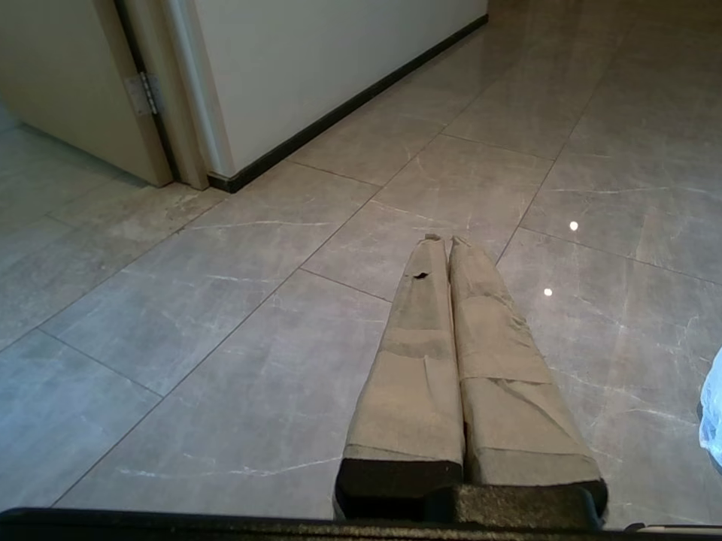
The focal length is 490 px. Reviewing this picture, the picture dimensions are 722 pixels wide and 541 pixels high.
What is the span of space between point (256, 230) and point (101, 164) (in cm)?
67.2

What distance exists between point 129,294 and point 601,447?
1.014 meters

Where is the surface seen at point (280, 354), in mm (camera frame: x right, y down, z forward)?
(-156, 167, 977)

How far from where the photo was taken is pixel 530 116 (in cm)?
181.0

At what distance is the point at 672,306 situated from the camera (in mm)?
1030

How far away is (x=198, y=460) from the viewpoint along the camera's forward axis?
0.815 meters

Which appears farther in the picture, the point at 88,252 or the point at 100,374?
the point at 88,252

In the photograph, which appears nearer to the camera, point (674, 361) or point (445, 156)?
point (674, 361)

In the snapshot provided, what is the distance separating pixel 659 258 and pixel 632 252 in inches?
2.64

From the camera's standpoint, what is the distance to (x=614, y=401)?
2.804ft

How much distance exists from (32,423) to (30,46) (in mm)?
1133

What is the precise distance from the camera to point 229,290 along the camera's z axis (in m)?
1.127

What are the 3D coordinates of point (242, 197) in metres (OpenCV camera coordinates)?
(-0.335, -0.209, 1.429)

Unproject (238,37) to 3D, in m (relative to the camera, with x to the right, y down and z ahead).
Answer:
(-0.314, -0.606, 1.300)

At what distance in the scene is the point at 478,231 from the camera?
1.262m

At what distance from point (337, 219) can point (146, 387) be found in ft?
2.054

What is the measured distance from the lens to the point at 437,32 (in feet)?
7.578

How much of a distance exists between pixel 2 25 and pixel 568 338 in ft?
5.792

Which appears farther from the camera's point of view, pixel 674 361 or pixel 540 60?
pixel 540 60

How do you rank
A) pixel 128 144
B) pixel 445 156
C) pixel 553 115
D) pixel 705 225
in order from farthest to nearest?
pixel 553 115, pixel 445 156, pixel 128 144, pixel 705 225

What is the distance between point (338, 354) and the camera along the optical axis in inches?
38.31

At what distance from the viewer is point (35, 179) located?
1.565 m

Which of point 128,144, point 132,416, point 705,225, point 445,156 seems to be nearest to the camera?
point 132,416
